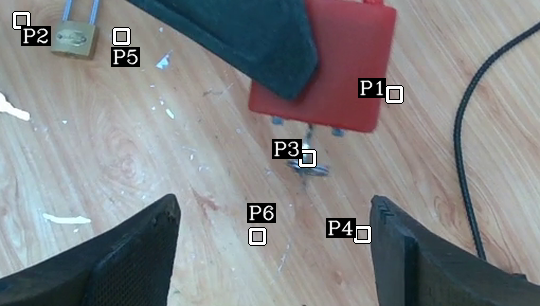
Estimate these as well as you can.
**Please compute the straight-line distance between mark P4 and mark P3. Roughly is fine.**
Roughly 7 cm.

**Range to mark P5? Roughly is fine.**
Depth: 37 cm.

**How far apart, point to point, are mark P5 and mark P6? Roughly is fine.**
roughly 19 cm

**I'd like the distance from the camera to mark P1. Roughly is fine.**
Close to 36 cm.

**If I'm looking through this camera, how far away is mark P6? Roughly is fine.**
Mark P6 sits about 34 cm away.

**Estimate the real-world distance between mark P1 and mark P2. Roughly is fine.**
About 30 cm apart.

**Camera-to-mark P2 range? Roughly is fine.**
It's roughly 37 cm from the lens.

